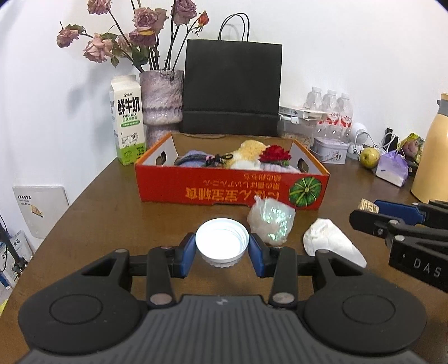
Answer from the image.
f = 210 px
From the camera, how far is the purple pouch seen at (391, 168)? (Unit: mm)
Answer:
about 455mm
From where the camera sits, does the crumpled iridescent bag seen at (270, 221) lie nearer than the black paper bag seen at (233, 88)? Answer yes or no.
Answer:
yes
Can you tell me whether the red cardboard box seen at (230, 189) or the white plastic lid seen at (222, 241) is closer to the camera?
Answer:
the white plastic lid
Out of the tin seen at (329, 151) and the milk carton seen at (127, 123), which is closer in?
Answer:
the milk carton
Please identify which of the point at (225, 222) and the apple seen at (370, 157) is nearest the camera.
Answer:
the point at (225, 222)
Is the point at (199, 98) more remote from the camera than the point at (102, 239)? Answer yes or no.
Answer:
yes
